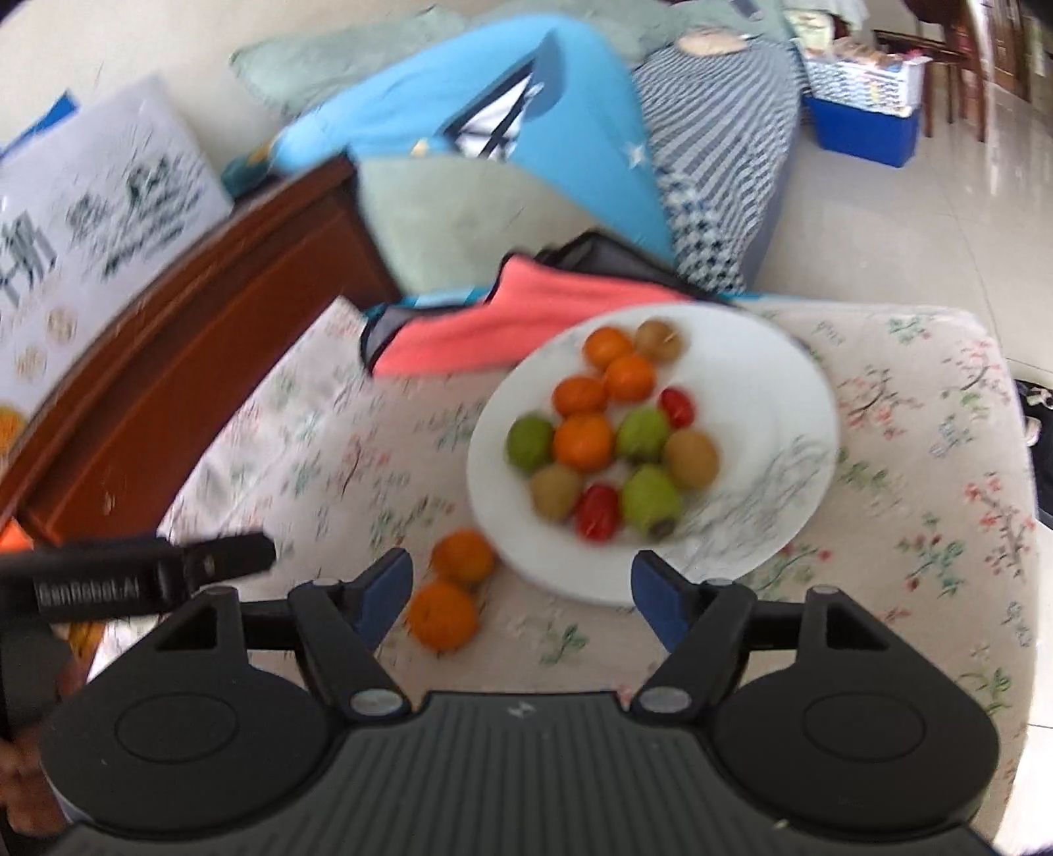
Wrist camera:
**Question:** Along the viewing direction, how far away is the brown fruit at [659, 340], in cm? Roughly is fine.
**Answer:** Close to 28 cm.

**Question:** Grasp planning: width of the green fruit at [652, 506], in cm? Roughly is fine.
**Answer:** About 3 cm.

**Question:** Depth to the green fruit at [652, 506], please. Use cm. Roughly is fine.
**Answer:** The camera is 21 cm from the green fruit at [652, 506].

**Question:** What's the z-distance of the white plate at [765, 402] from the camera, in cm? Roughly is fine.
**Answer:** Maybe 24 cm.

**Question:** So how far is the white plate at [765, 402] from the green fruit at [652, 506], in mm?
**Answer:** About 97 mm apart.

